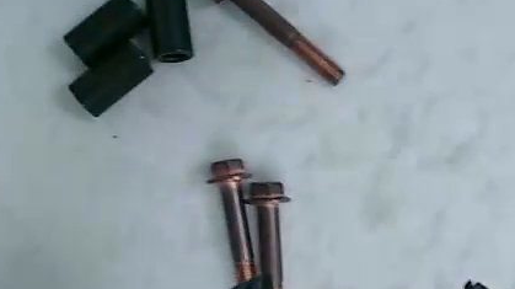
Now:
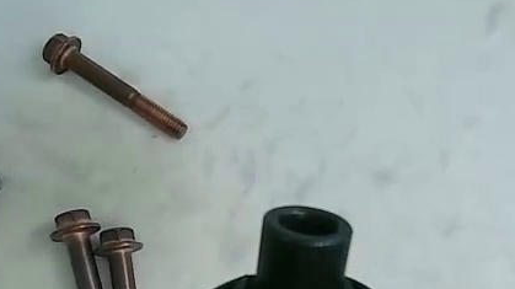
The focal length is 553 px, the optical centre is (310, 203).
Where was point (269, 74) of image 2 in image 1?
[440, 16]
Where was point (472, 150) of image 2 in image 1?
out of view
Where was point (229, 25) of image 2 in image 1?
out of view
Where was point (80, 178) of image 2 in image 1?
[234, 119]
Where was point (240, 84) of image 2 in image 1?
[406, 25]
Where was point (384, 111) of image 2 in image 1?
out of view
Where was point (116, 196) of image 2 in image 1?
[267, 141]
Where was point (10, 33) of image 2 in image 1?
out of view
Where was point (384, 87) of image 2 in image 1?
out of view
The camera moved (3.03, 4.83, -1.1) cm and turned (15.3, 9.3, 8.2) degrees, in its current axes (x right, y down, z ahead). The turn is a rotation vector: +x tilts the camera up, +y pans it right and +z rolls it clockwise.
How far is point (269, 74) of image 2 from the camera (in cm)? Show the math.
Match in image 1: (440, 16)
Lens distortion: small
Corrected for the turn = (440, 16) rotated by (-15.3, -9.3, -8.2) degrees = (328, 163)
Disparity in y = 163 - 74 = 89 px
Pixels from centre = 163 - 203 = -40 px
Depth = (focal length * move down - pixels from centre * move ahead) / disparity = (553 * 4.83 - (-40) * (-1.1)) / 89 = (2670.99 - 44) / 89 = 2626.99 / 89 = 29.5 cm
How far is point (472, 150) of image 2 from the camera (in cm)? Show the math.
Match in image 1: out of view, so can't triangulate
Estimated depth ≈ 30.3 cm
